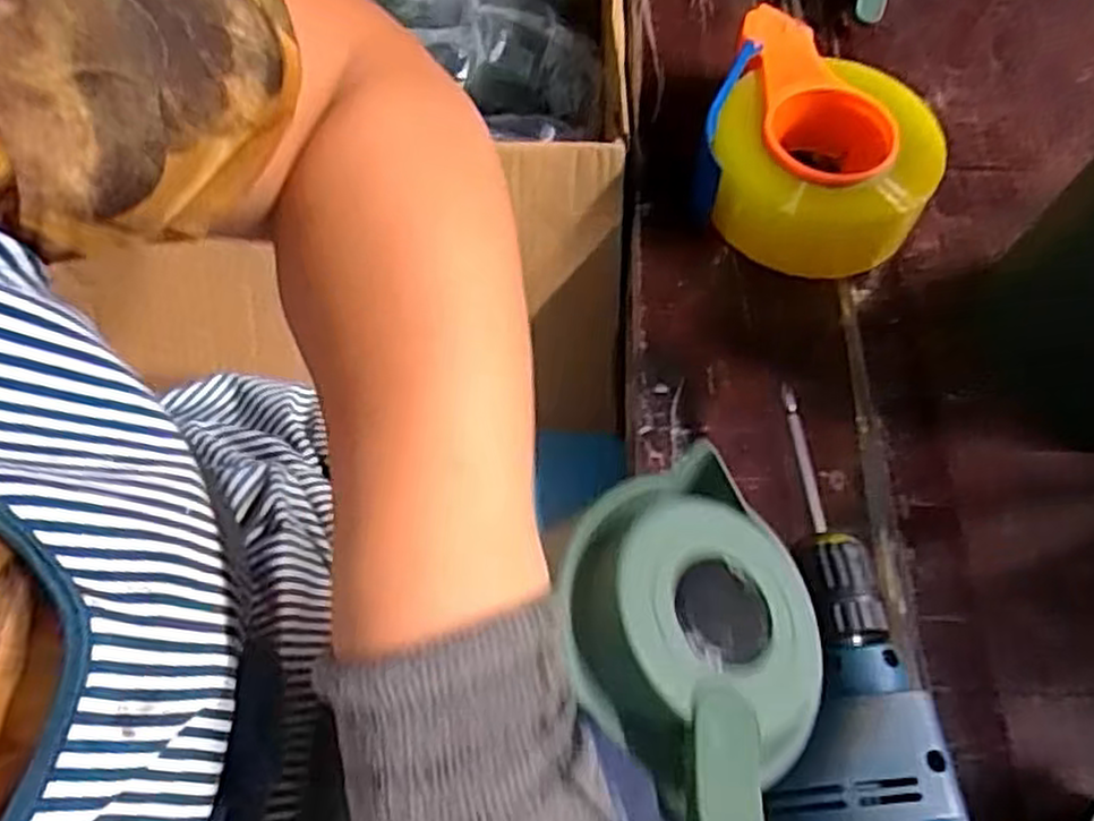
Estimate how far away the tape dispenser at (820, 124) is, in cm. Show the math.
Edges: (712, 102), (916, 225)
True size ~ 15.1 cm
Size in pixels = sqrt((916 - 712)**2 + (225 - 102)**2) = 238 px
Focal length ~ 840 px
Depth = focal length * true size / size in pixels = 840 * 15.1 / 238 = 53.3 cm
